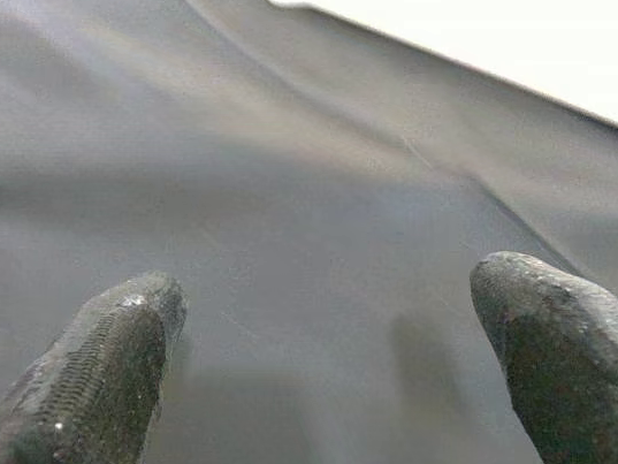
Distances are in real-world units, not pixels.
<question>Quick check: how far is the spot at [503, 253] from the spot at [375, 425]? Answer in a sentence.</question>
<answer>The distance from the spot at [503, 253] to the spot at [375, 425] is 61 mm.</answer>
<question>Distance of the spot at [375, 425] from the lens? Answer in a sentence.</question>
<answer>The spot at [375, 425] appears at a camera distance of 127 mm.</answer>
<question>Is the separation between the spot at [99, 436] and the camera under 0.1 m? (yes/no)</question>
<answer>Yes.</answer>
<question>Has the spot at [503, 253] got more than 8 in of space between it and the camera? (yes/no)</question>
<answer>No.</answer>
